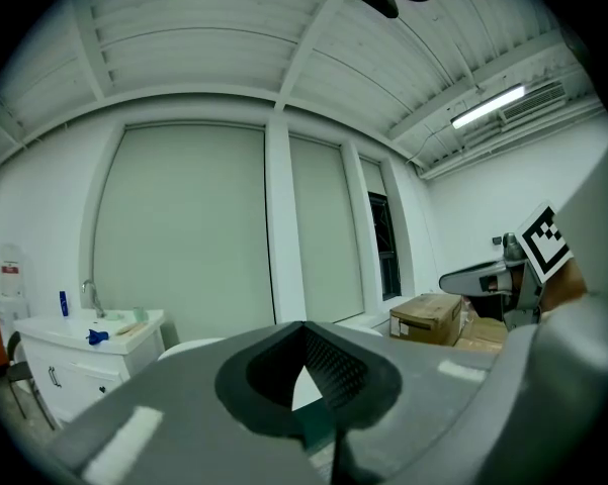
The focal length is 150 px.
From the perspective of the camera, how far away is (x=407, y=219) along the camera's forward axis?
180.7 centimetres

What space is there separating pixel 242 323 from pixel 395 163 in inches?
105.54

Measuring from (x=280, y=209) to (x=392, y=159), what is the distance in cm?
190.4

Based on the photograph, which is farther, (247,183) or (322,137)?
(322,137)

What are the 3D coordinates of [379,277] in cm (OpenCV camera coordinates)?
(78.1, 35.7, 146.1)

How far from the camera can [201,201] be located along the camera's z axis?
95.5cm

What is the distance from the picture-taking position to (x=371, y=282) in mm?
1478

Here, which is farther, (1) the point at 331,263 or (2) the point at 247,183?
(1) the point at 331,263

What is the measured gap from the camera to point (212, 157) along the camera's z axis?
1.012m

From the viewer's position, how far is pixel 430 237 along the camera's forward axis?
6.760ft

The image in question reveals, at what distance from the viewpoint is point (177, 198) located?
0.876 meters

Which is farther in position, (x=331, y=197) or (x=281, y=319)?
(x=331, y=197)

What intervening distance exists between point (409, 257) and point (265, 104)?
2427 millimetres

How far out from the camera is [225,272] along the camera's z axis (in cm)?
97.7

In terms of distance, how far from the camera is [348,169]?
1.626 meters

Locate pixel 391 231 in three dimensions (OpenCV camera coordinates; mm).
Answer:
(1214, -151, 1974)

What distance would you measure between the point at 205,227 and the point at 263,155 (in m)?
0.782

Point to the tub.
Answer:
[192, 345]
